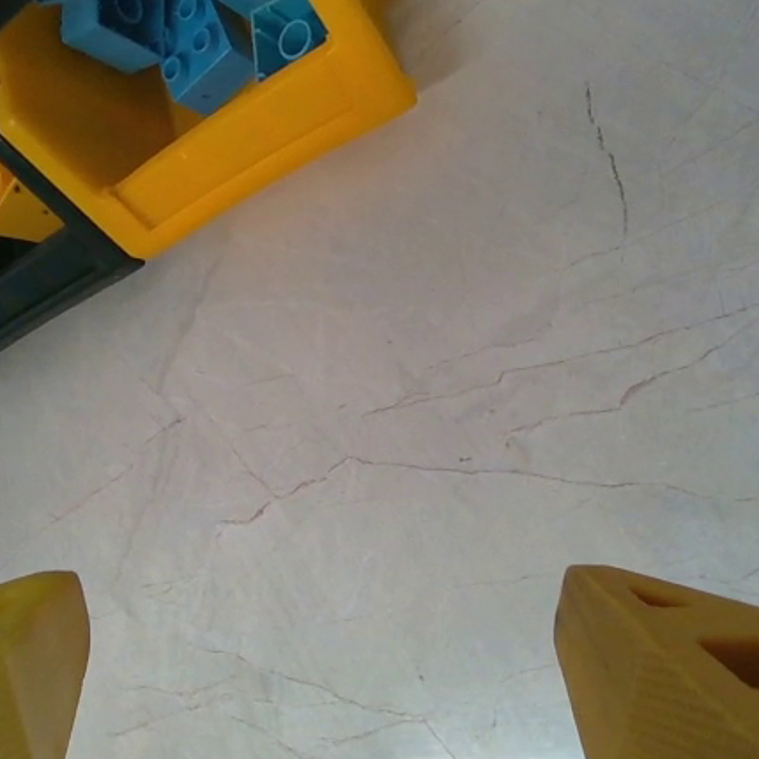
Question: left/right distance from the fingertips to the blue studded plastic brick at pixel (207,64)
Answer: Left 3.9 cm

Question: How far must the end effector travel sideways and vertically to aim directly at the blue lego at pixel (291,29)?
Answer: Left 0.8 cm; up 6.5 cm

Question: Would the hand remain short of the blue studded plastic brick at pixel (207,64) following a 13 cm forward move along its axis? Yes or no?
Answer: Yes

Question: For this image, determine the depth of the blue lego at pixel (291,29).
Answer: 22.9 cm

